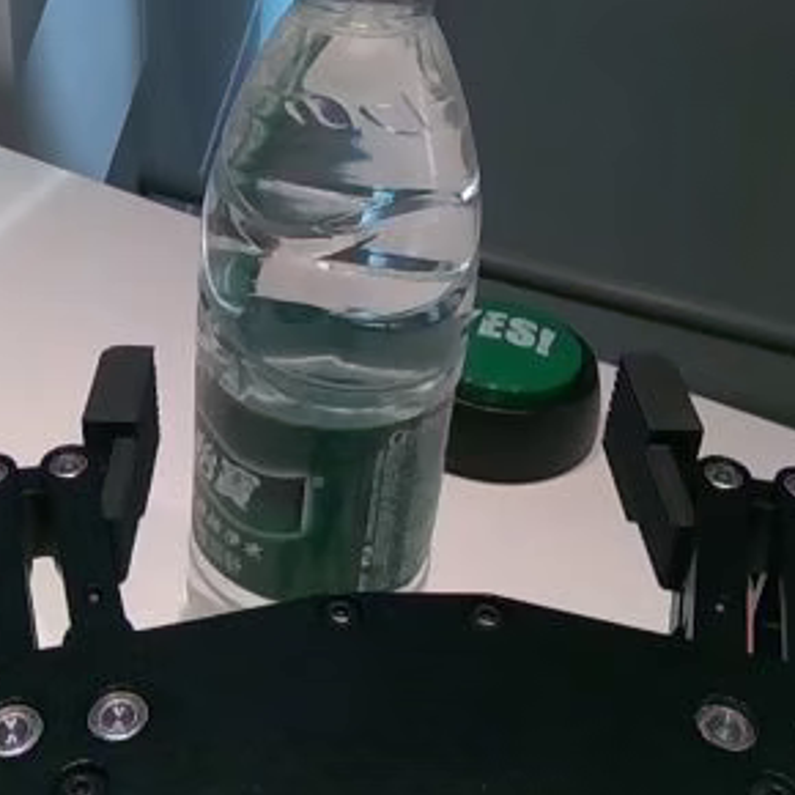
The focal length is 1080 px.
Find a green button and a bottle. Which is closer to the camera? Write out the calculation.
Green button: pixel (522, 352), depth ≈ 40.7 cm
Bottle: pixel (341, 206), depth ≈ 20.5 cm
Comparison: 20.5 < 40.7
Closer to the camera: bottle
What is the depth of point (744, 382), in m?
0.98
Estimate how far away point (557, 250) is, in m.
1.03
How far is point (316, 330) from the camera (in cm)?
21.5
